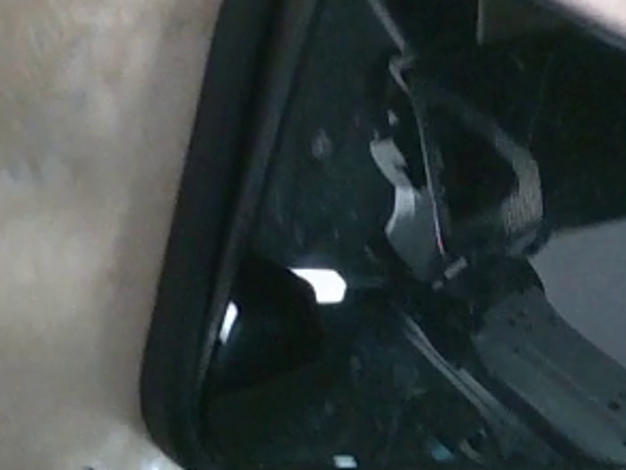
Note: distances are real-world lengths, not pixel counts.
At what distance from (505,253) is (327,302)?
0.03 meters

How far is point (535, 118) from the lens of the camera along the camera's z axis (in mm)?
118

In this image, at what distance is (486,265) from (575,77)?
0.03 meters

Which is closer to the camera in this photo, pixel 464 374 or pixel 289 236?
pixel 289 236

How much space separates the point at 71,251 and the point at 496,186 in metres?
0.06

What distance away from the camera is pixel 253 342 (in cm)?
10.2

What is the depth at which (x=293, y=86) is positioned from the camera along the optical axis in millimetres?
97

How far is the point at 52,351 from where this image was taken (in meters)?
0.10

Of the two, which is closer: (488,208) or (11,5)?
(11,5)

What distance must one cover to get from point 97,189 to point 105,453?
3.4cm

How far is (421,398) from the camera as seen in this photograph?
118 millimetres

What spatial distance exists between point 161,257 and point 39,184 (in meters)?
0.02

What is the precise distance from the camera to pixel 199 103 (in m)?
0.11

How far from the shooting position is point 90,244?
0.10 m

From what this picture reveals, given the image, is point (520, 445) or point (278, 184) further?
point (520, 445)

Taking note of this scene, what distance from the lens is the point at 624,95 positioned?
0.416 ft

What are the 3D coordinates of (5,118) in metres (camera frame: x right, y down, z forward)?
(-0.035, -0.013, 0.095)

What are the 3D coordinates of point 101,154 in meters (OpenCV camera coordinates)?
(-0.026, -0.010, 0.102)

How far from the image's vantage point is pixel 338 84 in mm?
100

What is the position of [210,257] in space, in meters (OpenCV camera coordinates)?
(-0.012, 0.003, 0.099)

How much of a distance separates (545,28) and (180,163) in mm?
54
